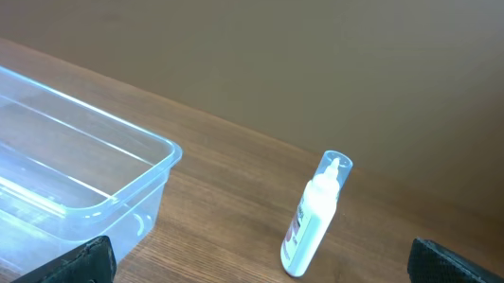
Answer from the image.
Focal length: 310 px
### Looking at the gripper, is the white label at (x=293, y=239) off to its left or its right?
right

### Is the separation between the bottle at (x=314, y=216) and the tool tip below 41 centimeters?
yes

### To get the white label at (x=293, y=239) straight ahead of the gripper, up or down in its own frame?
down

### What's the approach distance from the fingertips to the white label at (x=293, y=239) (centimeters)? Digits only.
18

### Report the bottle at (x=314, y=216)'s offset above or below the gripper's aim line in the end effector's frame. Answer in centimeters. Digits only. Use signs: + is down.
12

